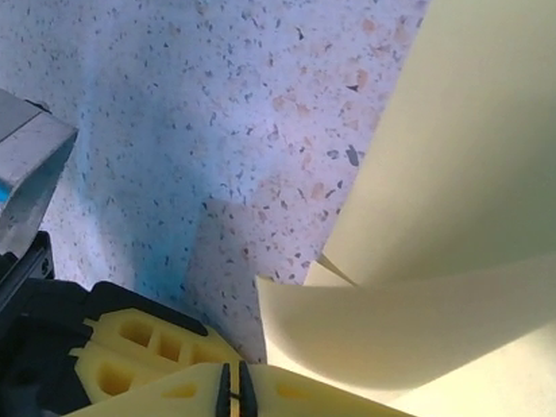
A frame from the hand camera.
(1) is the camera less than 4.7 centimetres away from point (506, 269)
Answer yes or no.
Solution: no
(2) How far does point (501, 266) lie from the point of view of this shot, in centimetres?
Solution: 10.8 centimetres
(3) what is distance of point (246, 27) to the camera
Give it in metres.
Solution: 0.147 metres
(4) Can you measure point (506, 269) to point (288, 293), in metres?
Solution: 0.062 metres
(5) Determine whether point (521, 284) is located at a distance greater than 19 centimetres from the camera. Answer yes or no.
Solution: no
